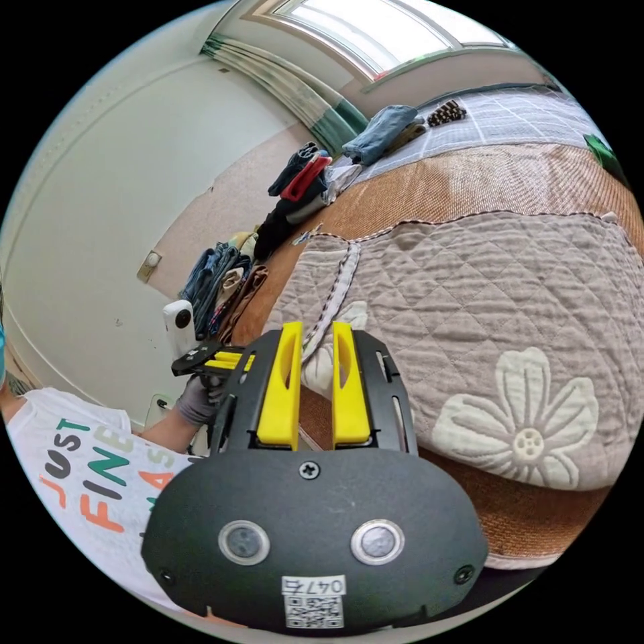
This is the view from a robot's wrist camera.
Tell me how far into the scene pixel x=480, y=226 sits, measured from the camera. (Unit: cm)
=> 16 cm
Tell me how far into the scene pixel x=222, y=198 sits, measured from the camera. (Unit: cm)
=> 106 cm
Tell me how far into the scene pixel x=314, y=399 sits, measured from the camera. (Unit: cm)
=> 25 cm
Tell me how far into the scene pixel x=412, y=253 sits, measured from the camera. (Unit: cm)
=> 23 cm
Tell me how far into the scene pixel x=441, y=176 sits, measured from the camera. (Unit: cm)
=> 28 cm
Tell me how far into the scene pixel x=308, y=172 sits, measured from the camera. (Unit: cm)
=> 56 cm
